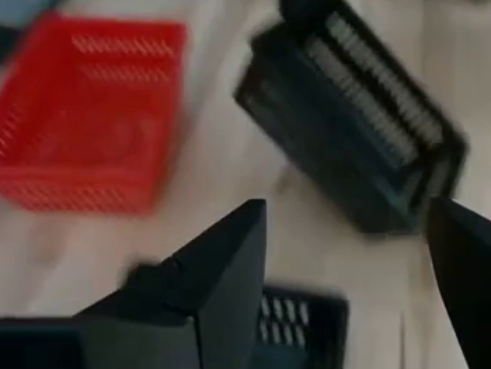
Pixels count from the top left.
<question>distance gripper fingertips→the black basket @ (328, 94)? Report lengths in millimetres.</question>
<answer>142</answer>
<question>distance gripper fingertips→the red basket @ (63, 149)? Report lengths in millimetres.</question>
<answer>296</answer>
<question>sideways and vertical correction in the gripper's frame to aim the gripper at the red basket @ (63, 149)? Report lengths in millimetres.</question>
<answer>left by 193; down by 62</answer>
